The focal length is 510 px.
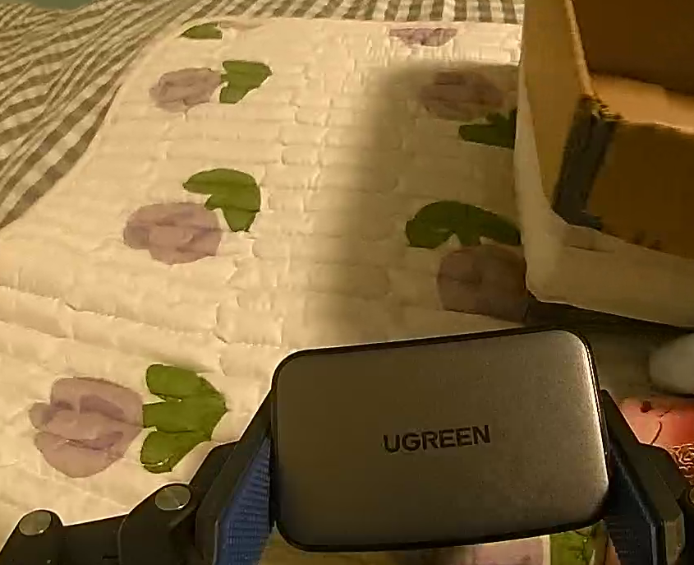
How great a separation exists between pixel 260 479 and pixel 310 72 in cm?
25.1

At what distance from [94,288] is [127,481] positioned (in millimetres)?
86

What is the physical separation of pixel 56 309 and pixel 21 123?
0.20 metres

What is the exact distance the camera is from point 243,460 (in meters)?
0.09

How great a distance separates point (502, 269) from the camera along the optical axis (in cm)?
20.3

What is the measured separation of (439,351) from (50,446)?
5.27 inches

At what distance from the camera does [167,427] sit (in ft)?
0.51

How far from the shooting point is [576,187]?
0.385 feet

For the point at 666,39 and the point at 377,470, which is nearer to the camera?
the point at 377,470

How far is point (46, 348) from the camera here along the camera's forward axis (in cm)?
17.2

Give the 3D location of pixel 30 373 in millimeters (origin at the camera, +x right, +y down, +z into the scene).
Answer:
(-123, 35, 164)

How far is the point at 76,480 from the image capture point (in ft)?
0.44

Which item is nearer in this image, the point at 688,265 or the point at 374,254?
the point at 688,265

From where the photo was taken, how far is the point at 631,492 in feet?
0.23

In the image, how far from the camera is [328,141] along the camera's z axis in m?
0.25

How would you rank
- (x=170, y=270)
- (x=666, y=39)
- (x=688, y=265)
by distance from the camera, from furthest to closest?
(x=666, y=39)
(x=170, y=270)
(x=688, y=265)

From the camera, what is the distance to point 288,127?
25.5cm

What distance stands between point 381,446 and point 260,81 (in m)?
0.24

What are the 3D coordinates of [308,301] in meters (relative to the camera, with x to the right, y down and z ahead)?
(-0.015, 0.007, 0.194)

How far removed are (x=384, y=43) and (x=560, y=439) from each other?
0.29m

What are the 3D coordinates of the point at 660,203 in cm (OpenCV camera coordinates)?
(7.8, -2.0, 10.8)

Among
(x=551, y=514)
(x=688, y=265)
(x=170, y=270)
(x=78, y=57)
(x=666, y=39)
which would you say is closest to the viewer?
(x=551, y=514)
